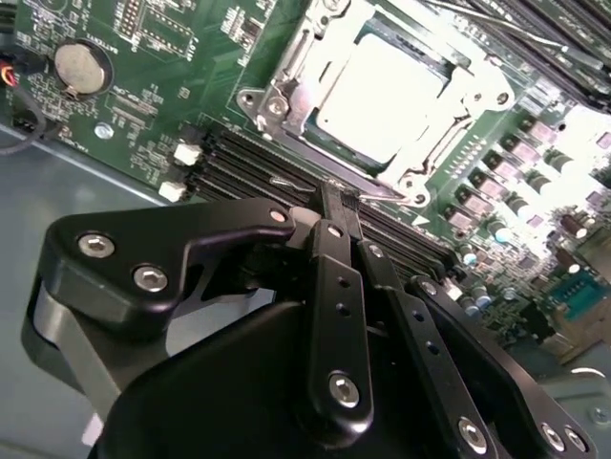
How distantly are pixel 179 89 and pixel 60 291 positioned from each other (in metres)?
0.119

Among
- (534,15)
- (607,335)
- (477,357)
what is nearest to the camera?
(477,357)

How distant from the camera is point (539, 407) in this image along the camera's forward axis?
8.5cm

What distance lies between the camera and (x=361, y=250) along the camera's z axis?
123 mm

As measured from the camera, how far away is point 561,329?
0.206 metres

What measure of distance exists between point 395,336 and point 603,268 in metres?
0.152

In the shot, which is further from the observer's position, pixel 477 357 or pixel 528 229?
pixel 528 229

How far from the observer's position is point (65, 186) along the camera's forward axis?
6.43 inches

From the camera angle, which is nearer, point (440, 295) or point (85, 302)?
point (85, 302)

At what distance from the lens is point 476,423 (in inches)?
2.72

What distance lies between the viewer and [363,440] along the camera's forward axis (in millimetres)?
64

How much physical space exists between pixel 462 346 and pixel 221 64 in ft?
0.454

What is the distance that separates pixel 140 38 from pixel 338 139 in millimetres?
91

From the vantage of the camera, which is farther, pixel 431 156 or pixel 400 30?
pixel 431 156

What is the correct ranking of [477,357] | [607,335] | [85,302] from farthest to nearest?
[607,335], [477,357], [85,302]

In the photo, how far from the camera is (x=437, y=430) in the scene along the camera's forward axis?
6.5 cm

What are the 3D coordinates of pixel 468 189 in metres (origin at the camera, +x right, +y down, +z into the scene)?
(0.079, -0.018, 0.182)

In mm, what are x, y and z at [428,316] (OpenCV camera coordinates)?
(32, 23, 97)

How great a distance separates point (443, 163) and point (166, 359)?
15.1 cm

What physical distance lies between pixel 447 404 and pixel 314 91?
0.409 ft

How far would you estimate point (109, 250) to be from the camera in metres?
0.072

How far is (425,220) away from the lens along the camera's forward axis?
192 millimetres

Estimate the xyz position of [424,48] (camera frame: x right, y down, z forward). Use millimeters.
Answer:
(48, -71, 149)
